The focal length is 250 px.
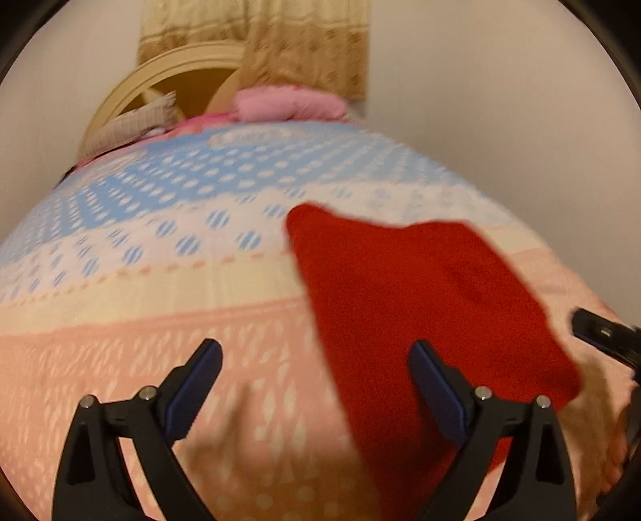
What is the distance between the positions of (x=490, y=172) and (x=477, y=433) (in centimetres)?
155.7

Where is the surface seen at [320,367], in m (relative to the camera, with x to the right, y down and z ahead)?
(0.005, 0.066, 0.164)

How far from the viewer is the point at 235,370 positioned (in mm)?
157

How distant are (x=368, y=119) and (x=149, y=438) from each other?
1.925m

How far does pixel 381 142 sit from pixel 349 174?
1.351ft

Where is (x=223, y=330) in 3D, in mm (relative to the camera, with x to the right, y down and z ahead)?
(-71, 46, 181)

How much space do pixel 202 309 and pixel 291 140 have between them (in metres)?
0.603

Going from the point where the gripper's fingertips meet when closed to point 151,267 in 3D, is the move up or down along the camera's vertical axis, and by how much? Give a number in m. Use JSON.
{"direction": "up", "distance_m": 0.041}

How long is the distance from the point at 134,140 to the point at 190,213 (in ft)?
3.732

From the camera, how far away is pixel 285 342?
0.178 m

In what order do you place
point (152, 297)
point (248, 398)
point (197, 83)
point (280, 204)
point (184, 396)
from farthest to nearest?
point (197, 83) → point (280, 204) → point (152, 297) → point (248, 398) → point (184, 396)

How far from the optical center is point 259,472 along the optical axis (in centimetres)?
10.5

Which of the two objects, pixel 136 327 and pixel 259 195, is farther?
pixel 259 195

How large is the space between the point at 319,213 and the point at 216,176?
297mm

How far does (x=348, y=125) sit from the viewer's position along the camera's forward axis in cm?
93.1

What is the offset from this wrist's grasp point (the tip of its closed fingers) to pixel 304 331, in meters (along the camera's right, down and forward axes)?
(-0.006, 0.011, 0.057)

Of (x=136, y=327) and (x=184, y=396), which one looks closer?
(x=184, y=396)

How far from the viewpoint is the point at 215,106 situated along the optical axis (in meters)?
1.147

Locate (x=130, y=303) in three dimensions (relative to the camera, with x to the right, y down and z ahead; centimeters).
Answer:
(-18.1, 3.0, 19.1)

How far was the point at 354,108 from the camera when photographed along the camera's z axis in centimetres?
143.1

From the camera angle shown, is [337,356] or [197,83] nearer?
[337,356]

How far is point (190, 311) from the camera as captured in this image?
193 mm

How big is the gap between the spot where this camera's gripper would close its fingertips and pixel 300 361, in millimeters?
47

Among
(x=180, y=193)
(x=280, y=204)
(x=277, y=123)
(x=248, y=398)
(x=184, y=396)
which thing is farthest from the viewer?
(x=277, y=123)

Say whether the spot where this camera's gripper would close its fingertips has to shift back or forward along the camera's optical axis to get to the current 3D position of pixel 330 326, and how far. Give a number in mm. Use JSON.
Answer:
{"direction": "forward", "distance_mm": 29}

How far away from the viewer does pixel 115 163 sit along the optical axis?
0.630 meters

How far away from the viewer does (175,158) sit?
1.738 feet
